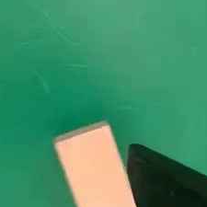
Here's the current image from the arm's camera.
the tan block seen at (97, 181) z-depth ... 16.2 centimetres
pixel (138, 24) observed depth ... 16.7 centimetres
depth at pixel (155, 55) ... 17.0 centimetres
depth reading for pixel (95, 32) ... 16.5 centimetres
pixel (47, 90) camera depth ... 16.6 centimetres
real distance pixel (138, 24) to the tan block seen at (97, 181) ... 8.7 centimetres
sensor-to-pixel (146, 44) distance ... 16.9 centimetres
